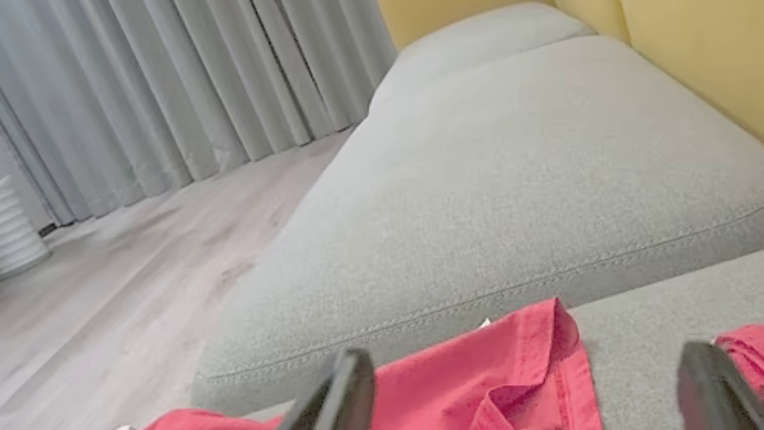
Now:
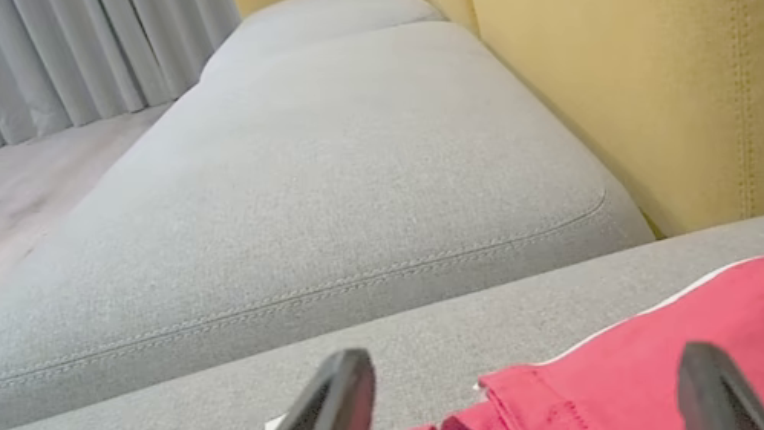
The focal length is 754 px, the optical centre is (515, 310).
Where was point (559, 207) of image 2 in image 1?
[742, 198]
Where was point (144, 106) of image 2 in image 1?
[311, 139]
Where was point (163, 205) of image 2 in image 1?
[369, 217]
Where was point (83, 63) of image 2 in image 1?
[257, 103]
